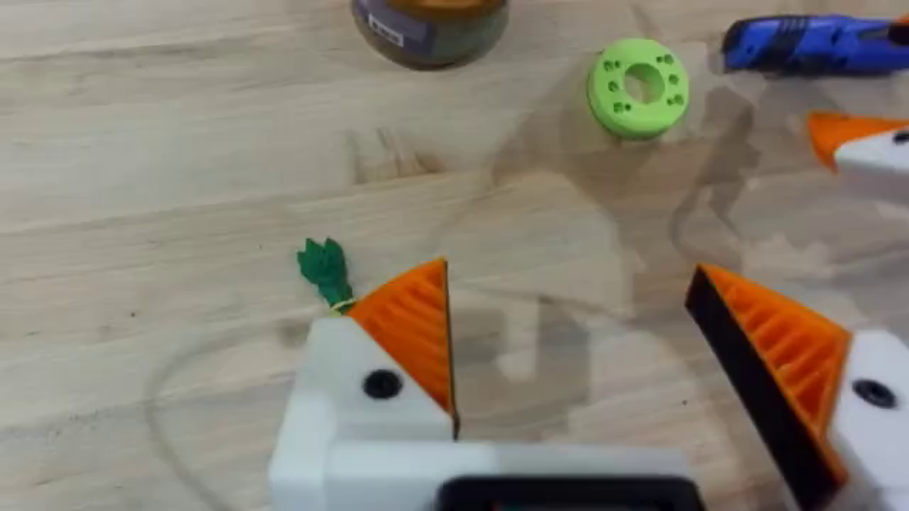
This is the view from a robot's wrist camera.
A grasp on the small dark-green vegetable requires a jaw opening of about 31 mm.
The range from the camera to the small dark-green vegetable is 389 mm.
The maximum extent of the small dark-green vegetable is roughly 51 mm.
